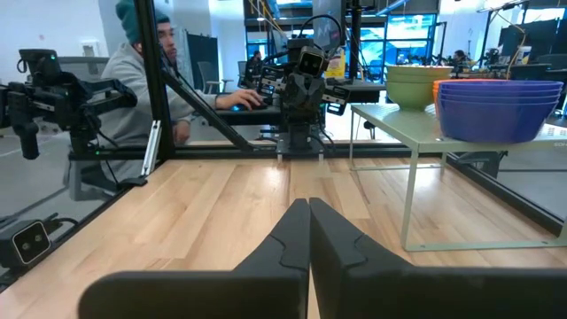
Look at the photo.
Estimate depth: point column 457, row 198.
roughly 0.535 metres
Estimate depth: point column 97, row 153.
roughly 0.793 metres
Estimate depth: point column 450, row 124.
roughly 0.347 metres
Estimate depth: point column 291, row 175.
roughly 0.658 metres
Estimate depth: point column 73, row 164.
roughly 0.796 metres
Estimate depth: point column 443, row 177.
roughly 0.625 metres
